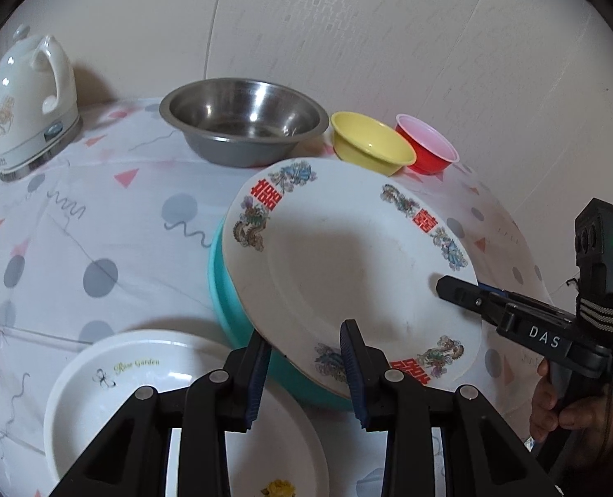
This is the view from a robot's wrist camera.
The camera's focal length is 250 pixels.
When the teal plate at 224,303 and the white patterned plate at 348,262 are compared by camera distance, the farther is the white patterned plate.
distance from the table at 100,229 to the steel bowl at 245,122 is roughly 20.7cm
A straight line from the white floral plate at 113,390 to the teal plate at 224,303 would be 8.9cm long.
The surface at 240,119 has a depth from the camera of 27.5cm.
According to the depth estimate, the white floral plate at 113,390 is 9.2cm from the camera.
